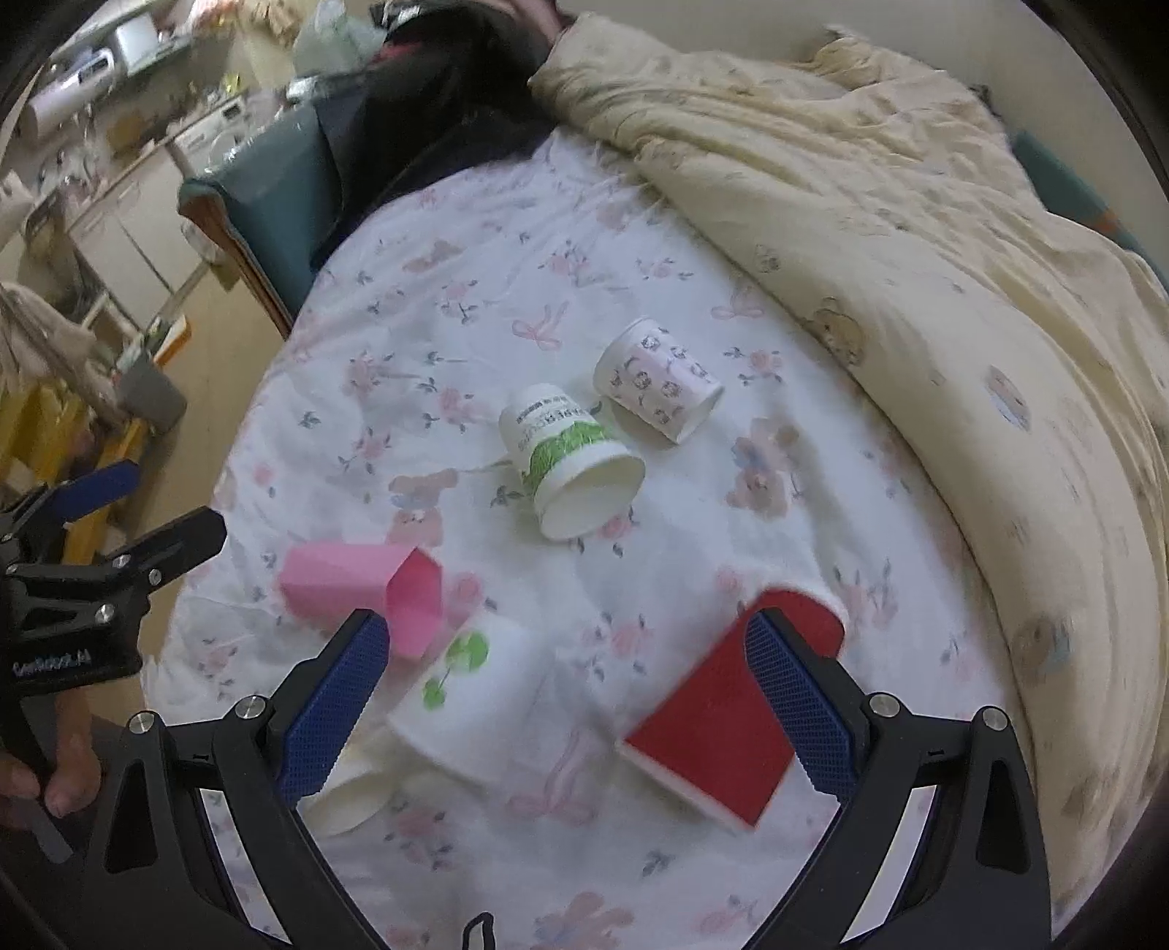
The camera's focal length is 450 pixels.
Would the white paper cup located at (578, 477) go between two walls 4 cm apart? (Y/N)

N

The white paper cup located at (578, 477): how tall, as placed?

6.0 cm

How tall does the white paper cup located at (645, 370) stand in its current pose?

5.4 cm

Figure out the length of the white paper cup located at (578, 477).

9.7 cm

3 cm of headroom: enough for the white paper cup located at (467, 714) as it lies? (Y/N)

N

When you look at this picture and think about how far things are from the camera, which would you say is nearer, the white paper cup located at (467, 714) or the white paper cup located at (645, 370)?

The white paper cup located at (467, 714)

